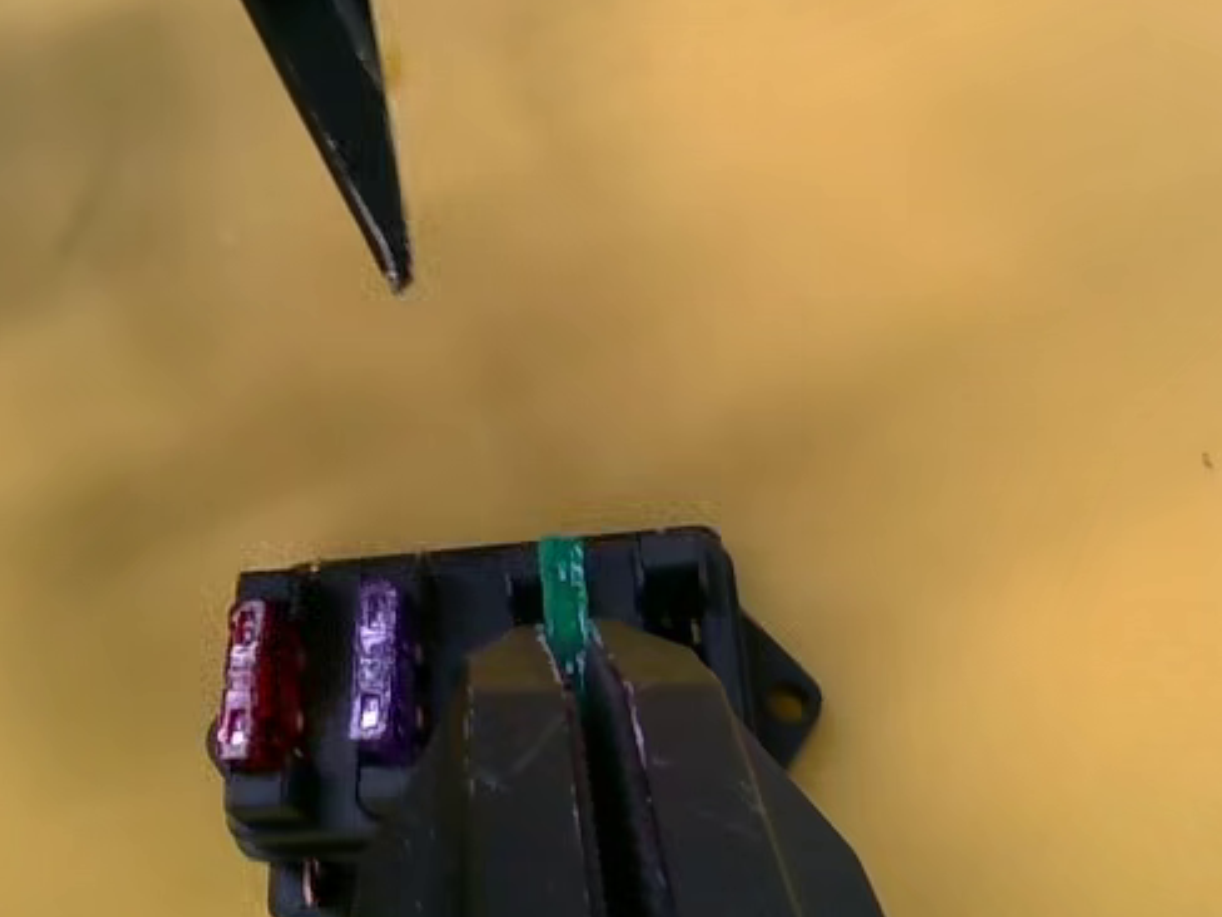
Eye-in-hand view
A robot computes the horizontal offset from the green fuse at column 562, row 557 to the red fuse at column 261, row 712 in image pixels, with x increasing rightward. Is that offset positive or negative?
=> negative
Would shifting the red fuse at column 261, row 712 to the left, in the camera's view, reduce its clearance from the green fuse at column 562, row 557?
=> no
In a Cartesian frame with y pointing up over the image, would subtracting the y of the green fuse at column 562, row 557 from the y of the red fuse at column 261, row 712 give a negative or positive number?
=> negative
